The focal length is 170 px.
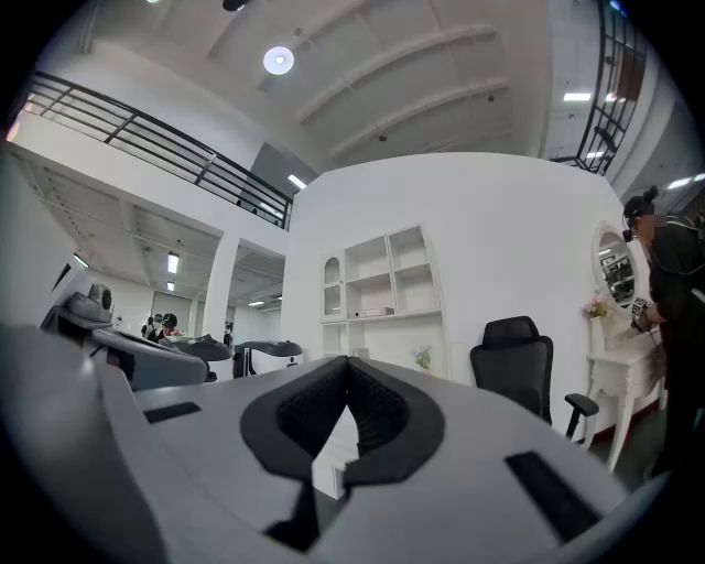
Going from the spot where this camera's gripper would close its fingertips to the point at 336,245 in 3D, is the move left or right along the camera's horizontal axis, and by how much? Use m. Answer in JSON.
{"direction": "left", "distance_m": 0.159}

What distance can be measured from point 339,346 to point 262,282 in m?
3.590

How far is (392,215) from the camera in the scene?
160.4cm

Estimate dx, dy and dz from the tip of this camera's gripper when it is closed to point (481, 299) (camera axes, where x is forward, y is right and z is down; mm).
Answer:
(899, 945, 104)

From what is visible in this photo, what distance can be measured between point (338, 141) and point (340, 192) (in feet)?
11.275

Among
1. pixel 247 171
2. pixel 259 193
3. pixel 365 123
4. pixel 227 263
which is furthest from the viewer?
pixel 365 123

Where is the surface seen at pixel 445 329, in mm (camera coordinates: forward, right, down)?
(914, 581, 323)

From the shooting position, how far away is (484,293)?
1.006 meters

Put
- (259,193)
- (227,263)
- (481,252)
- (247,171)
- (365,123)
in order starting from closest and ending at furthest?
(481,252), (227,263), (247,171), (259,193), (365,123)

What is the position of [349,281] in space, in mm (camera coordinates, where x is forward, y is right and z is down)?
(1408, -7, 36)

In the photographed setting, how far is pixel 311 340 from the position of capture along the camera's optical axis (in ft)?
5.971

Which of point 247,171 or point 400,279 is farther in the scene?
point 247,171

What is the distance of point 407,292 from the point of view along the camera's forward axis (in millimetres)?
1344

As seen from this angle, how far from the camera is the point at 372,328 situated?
4.739ft

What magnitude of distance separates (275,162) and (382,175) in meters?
3.300

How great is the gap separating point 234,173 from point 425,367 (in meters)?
3.488

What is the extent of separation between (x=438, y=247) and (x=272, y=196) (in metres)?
2.963

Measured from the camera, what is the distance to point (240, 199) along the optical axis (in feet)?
7.518

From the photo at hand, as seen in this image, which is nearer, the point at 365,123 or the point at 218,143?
the point at 218,143

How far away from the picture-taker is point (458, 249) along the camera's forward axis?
1177 mm

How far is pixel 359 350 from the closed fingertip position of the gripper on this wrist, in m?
1.309

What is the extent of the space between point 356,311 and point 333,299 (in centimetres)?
23.1

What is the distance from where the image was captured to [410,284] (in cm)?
134.3

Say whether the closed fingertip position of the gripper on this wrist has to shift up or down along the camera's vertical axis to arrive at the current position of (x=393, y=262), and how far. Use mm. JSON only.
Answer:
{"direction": "up", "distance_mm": 165}

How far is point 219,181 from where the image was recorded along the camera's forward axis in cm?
194.7

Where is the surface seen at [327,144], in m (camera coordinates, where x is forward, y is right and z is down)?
(4.212, -0.683, -3.976)

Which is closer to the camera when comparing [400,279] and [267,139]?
[400,279]
